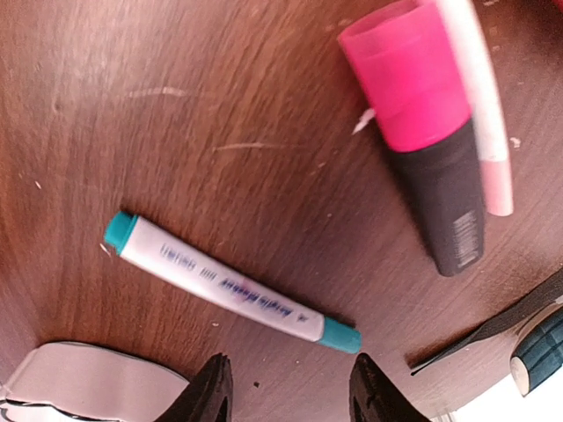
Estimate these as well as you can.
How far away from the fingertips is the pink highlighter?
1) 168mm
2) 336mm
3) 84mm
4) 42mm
3
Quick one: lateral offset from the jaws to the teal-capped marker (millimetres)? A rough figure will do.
20mm to the left.
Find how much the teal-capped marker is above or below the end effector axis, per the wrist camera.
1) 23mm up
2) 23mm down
1
